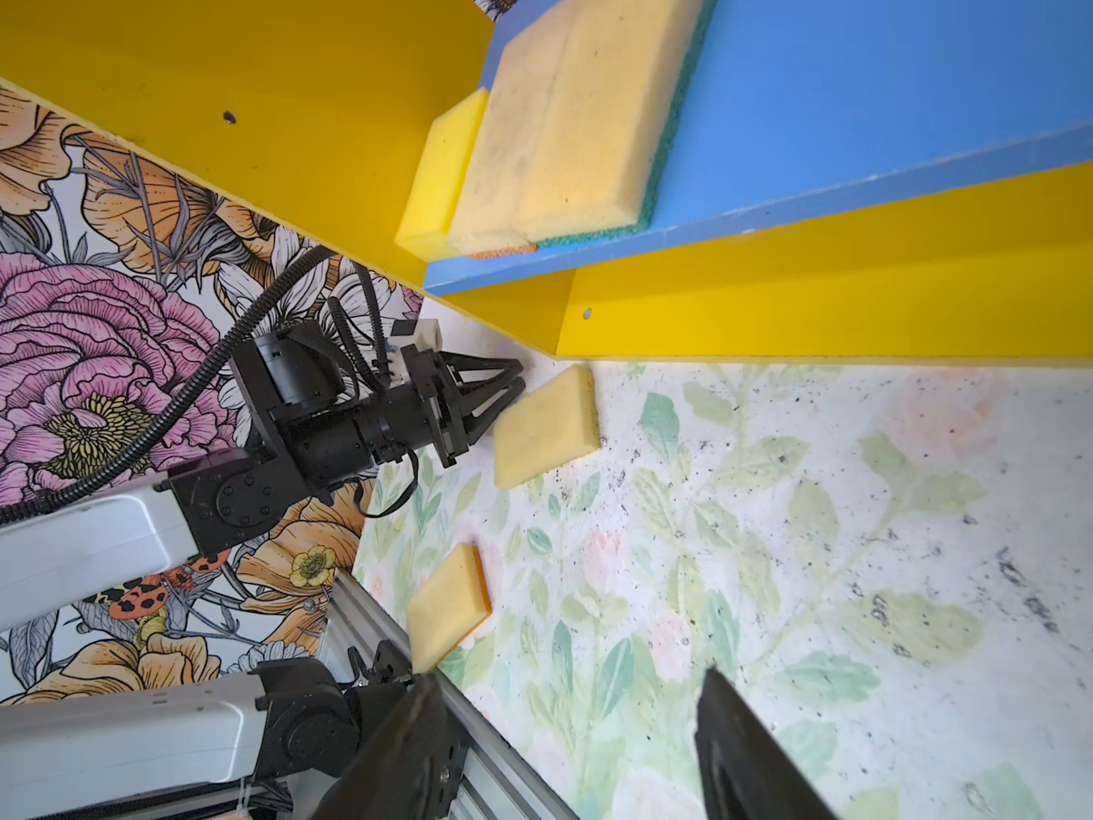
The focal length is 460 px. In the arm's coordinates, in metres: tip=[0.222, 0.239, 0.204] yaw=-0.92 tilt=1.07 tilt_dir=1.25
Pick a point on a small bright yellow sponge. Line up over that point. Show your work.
Small bright yellow sponge: pixel (443, 166)
Spot straight below the gripper: (852, 645)
Error right in the image ≈ -0.128 m
Error up in the image ≈ 0.256 m
Image right, in the arm's axes = (cos(yaw), sin(yaw)) = (cos(-0.92), sin(-0.92)) = (0.606, -0.796)
Image up, in the arm's axes = (-sin(yaw), cos(yaw)) = (0.796, 0.606)
Move = error right · image right + error up · image up = -0.128 · (0.606, -0.796) + 0.256 · (0.796, 0.606) = (0.126, 0.257) m
Goal = tip + move = (0.222, 0.239) + (0.126, 0.257) = (0.348, 0.496) m
Length of the move = √(0.126² + 0.257²) = 0.286 m
Already lined up (within 0.02 m)? 0.286 ≥ 0.02, so no
